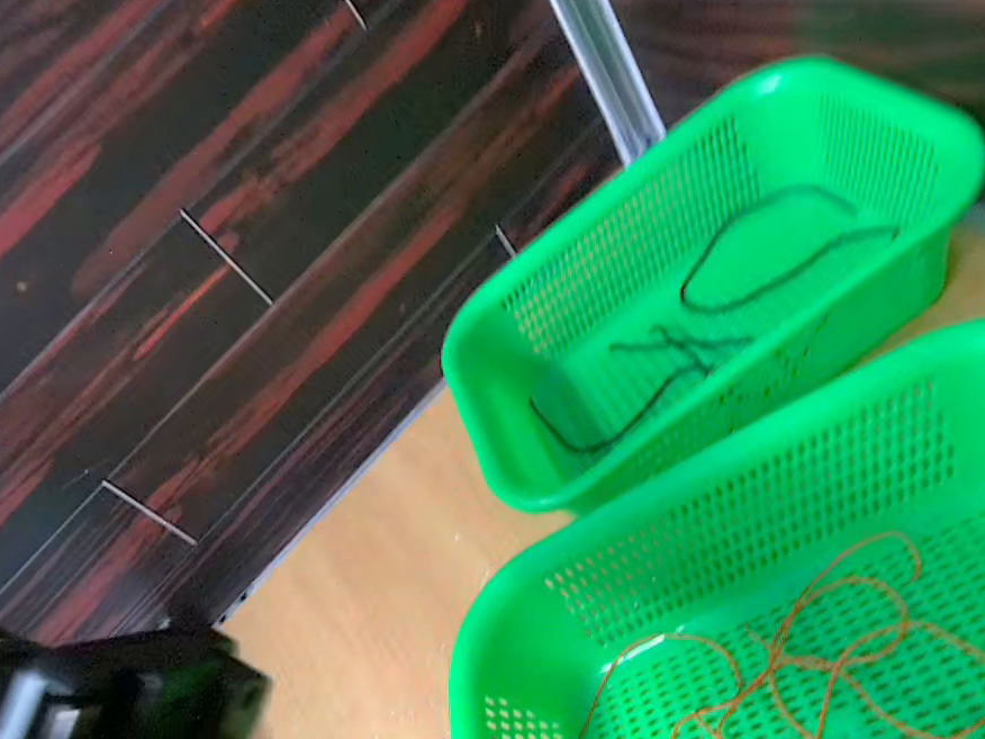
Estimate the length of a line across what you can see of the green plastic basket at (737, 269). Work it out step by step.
Actual span ≈ 37.4 cm
Opposite edges: (480, 462), (947, 106)
Span in pixels = √((947 − 480)² + (462 − 106)²) = 587 px
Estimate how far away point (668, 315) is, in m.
0.655
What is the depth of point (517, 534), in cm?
61.8
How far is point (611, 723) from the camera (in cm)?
47.7
